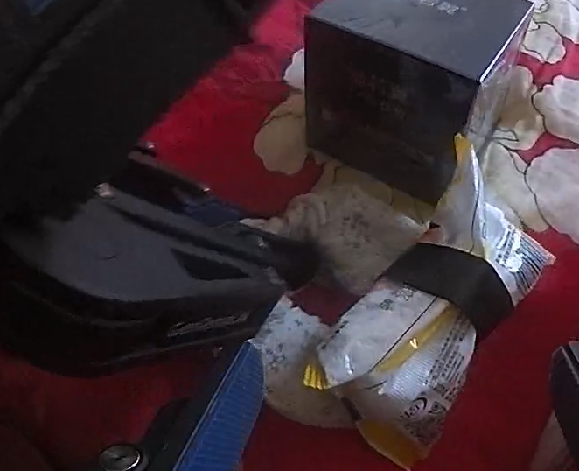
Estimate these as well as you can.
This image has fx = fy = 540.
| the surface at (547, 70) range from camera (cm) | 25.6 |
| more remote of the surface at (567, 154) and the surface at (430, 114) | surface at (567, 154) |
| farther from lens, the surface at (31, 31) or the surface at (328, 271) | surface at (328, 271) |
| the surface at (315, 319) distance to camera (cm) | 19.3 |
| the surface at (40, 418) depth (cm) | 19.1 |
| real distance the surface at (328, 271) to the surface at (547, 70) (cm) | 16.5 |
| straight-line distance the surface at (430, 114) to the surface at (31, 31) (cm) | 15.3 |
